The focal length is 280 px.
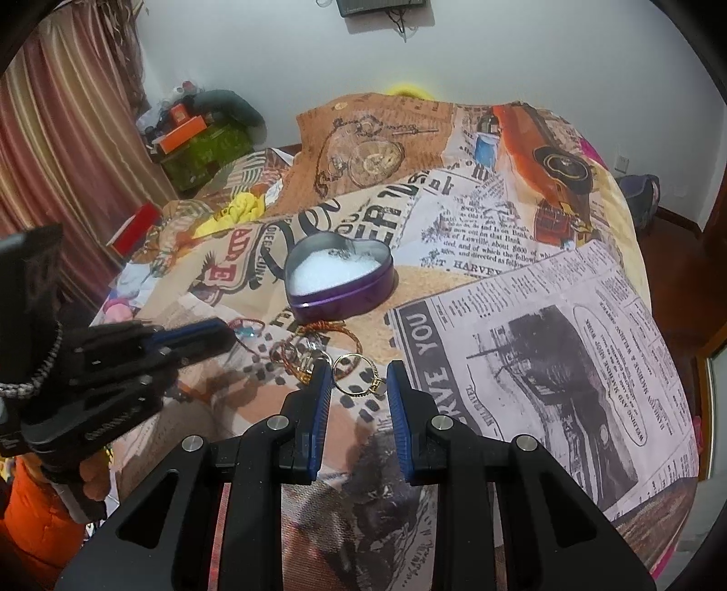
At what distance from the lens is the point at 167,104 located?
105.9cm

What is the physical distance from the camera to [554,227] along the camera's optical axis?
0.253m

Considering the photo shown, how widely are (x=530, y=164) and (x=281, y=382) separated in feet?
2.005

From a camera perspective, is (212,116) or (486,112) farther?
(212,116)

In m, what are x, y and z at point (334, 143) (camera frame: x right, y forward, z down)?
(-0.046, 0.565, -0.355)

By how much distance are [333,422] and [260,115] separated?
182.4 cm

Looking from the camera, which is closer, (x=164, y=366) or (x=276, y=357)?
(x=164, y=366)

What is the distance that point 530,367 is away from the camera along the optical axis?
0.555ft

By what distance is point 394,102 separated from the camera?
0.621 meters

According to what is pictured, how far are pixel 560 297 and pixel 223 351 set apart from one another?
10.63 inches

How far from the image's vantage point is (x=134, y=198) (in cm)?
129.7

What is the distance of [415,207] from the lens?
31.4 centimetres

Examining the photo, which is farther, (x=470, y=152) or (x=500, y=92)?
(x=500, y=92)

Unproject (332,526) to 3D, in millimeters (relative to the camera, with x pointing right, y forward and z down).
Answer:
(-11, 108, 115)

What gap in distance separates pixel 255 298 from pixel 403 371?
0.238 m

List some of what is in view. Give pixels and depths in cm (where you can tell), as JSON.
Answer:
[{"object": "bracelet", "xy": [248, 328]}, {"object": "tin", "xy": [339, 282], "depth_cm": 23.9}, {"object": "striped curtain", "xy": [68, 137]}, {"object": "thin gold bangle", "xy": [357, 378]}, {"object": "yellow cloth", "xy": [241, 209], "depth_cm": 61.7}, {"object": "newspaper-print bedspread", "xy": [523, 318], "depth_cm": 19.7}]

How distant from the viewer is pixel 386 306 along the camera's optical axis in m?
0.244

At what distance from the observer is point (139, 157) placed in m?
1.215
